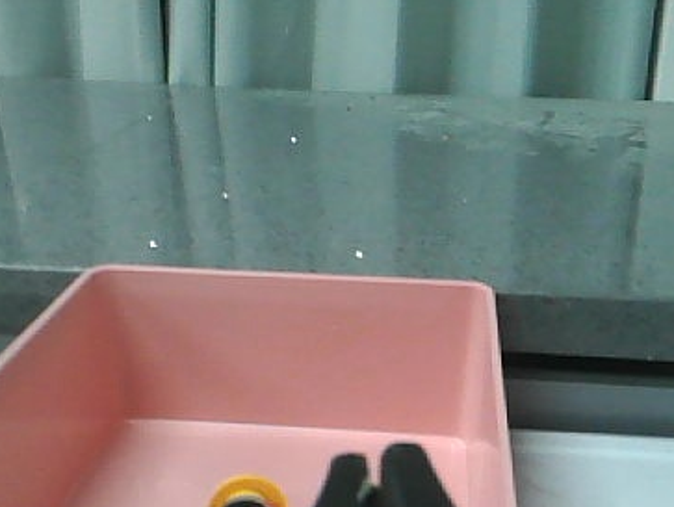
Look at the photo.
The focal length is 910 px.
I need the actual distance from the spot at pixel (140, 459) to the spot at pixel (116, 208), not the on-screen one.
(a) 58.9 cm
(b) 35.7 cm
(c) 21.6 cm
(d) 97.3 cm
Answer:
c
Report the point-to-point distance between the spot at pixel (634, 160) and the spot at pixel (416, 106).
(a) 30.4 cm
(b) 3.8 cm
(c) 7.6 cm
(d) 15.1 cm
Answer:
a
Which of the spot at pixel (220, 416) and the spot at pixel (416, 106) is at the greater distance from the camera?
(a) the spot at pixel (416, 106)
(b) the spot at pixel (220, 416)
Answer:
a
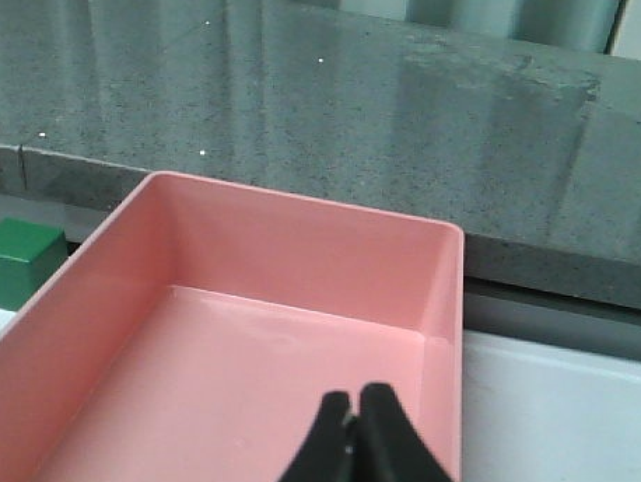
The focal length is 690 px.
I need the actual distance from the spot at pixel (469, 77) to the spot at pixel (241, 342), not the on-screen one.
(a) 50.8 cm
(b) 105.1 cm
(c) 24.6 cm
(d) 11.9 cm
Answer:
a
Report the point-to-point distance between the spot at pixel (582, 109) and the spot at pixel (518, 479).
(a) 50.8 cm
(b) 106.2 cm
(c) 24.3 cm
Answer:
a
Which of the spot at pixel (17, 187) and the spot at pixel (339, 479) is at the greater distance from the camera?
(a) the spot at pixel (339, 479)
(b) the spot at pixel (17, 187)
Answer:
b
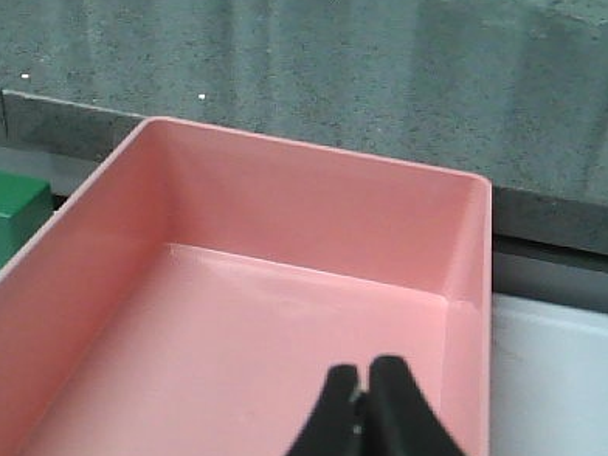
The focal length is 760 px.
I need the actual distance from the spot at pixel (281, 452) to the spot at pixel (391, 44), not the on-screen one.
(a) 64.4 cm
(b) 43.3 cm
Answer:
b
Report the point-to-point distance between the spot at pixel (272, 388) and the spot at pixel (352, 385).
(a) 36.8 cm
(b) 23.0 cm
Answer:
a
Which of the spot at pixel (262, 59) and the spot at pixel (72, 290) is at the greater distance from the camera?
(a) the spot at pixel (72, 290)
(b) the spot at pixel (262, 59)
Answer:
b
